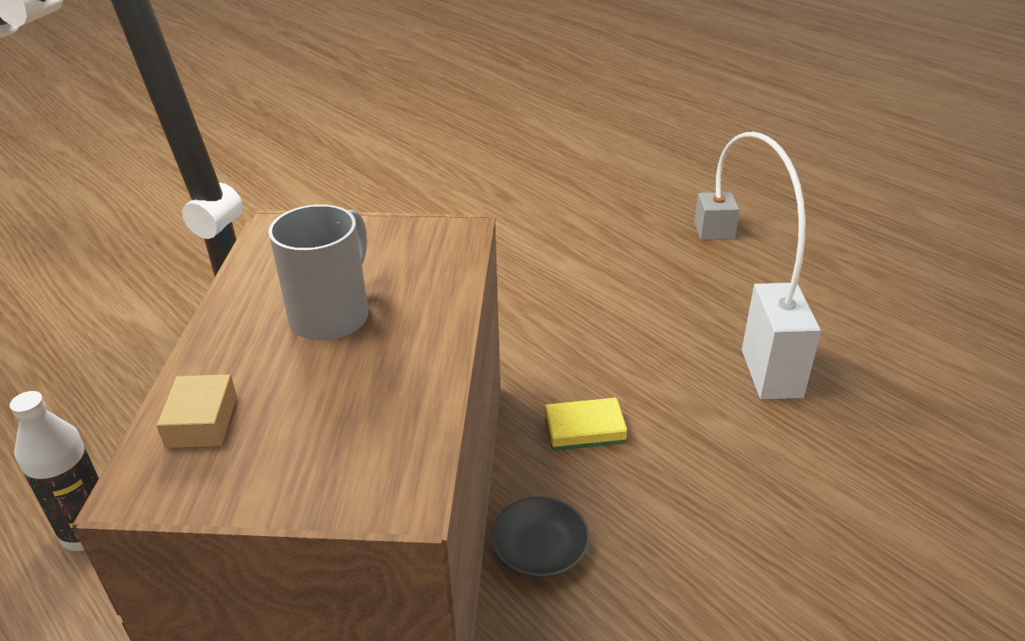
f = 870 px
So how far away from us is pixel column 504, row 615 in this picture? No need to be exact. Use a full sentence. Answer: In this image, the depth of pixel column 504, row 615 is roughly 91 centimetres.
What is the true 3D distance from the bowl at pixel column 540, row 536 to the box at pixel column 197, row 411? No need to be exact. Use a full sentence. Answer: distance from the bowl at pixel column 540, row 536 to the box at pixel column 197, row 411 is roughly 43 centimetres
Which one's nearer, the bowl at pixel column 540, row 536 or pixel column 46, row 232? Use a full sentence. Answer: Out of the bowl at pixel column 540, row 536 and pixel column 46, row 232, closest to the camera is the bowl at pixel column 540, row 536.
farther from camera: the sponge at pixel column 585, row 424 than the bottle at pixel column 53, row 465? (yes/no) Answer: Yes.
Verify: pixel column 787, row 342 has smaller depth from the camera than the box at pixel column 197, row 411. (yes/no) Answer: No.
